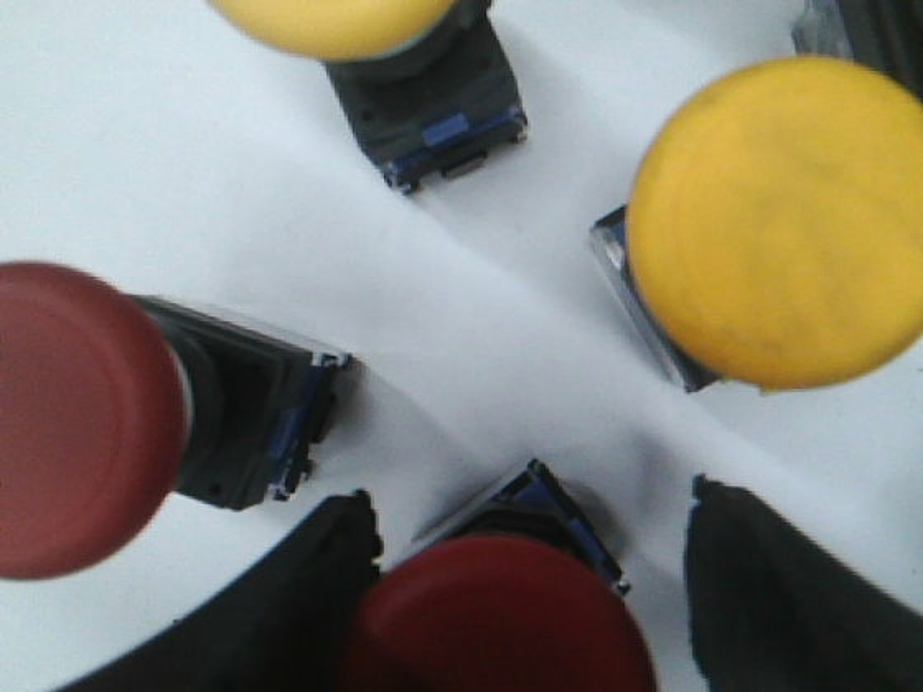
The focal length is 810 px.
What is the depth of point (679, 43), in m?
0.167
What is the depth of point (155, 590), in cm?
17.1
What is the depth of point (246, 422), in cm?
13.3
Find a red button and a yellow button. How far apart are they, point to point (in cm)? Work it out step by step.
Red button: at (93, 429), depth ≈ 9.5 cm
Yellow button: at (796, 221), depth ≈ 9.1 cm
Gap in the image plane ≈ 8.4 cm
Depth gap = 9.5 - 9.1 = 0.4 cm
Straight-line distance = √(gap in the image plane² + depth gap²) = √(8.4² + 0.4²) = 8.4 cm
